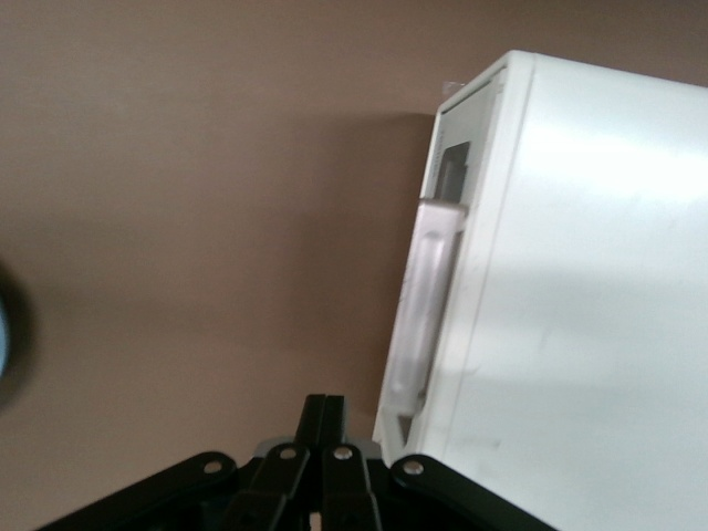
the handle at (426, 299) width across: 2.6 centimeters
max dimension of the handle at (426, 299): 13.1 centimeters
